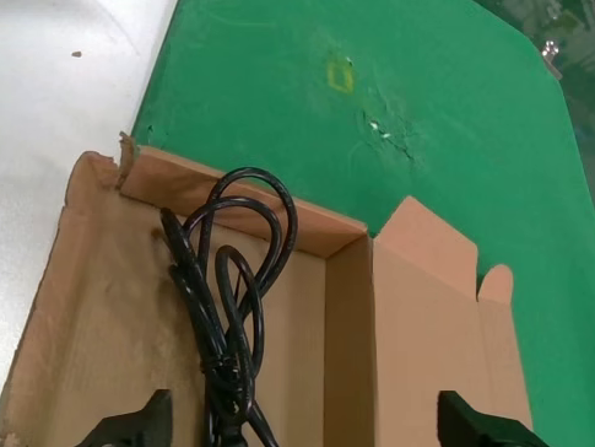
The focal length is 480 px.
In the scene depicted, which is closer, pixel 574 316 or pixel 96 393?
pixel 96 393

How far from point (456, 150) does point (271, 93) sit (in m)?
0.241

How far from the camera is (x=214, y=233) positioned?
344 mm

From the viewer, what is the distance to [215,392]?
27.2 centimetres

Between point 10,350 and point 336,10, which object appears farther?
point 336,10

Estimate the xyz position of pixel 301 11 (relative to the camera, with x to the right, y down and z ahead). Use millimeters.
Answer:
(3, -226, 510)

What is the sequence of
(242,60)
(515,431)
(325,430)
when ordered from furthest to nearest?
(242,60) > (325,430) > (515,431)

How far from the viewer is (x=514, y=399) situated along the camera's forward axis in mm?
439

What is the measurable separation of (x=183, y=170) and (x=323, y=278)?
0.487 ft

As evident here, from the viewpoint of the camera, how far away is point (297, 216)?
0.340m

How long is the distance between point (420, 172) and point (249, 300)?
0.280 metres

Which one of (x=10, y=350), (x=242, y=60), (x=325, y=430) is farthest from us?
(x=242, y=60)

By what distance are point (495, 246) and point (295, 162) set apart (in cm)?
25.0

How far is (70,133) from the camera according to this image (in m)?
0.326

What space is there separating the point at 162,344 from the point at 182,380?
0.025 meters

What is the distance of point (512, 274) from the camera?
1.603 ft

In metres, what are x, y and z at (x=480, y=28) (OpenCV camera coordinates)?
(0.268, -0.286, 0.714)

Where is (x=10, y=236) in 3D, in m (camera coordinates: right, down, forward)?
(-0.174, 0.008, 0.280)

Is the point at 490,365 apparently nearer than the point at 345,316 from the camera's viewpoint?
No

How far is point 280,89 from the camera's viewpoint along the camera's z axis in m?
0.446

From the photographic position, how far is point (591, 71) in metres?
3.240

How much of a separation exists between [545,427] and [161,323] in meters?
0.370

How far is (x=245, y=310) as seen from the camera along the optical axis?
299mm
